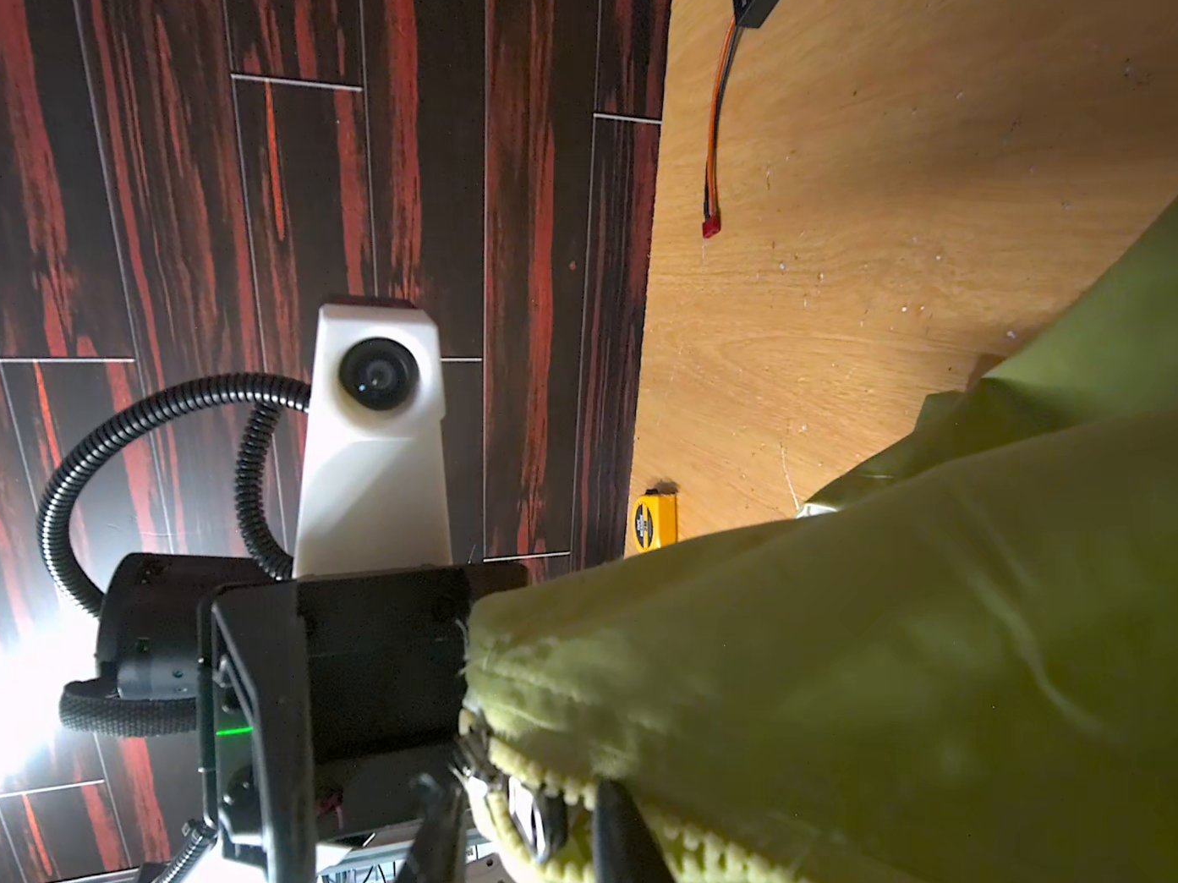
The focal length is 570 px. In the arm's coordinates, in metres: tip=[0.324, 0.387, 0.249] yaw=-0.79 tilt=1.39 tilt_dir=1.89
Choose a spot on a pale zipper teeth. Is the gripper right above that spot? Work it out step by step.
Pale zipper teeth: at (711, 854)
Where the gripper would land: (514, 815)
Gap right in the image ~ 0.013 m
Gap up in the image ~ -0.003 m
Image right, in the arm's axes = (cos(yaw), sin(yaw)) = (cos(-0.79), sin(-0.79)) = (0.704, -0.710)
Image up, in the arm's axes = (-sin(yaw), cos(yaw)) = (0.710, 0.704)
Move = gap right * image right + gap up * image up = 0.013 * (0.704, -0.710) + (-0.003) * (0.710, 0.704) = (0.007, -0.011) m
New position = tip + move = (0.324, 0.387) + (0.007, -0.011) = (0.331, 0.376) m
Distance to move = sqrt(0.007**2 + (-0.011)**2) = 0.013 m
Lined up (within 0.02 m)? 0.013 < 0.02, so yes
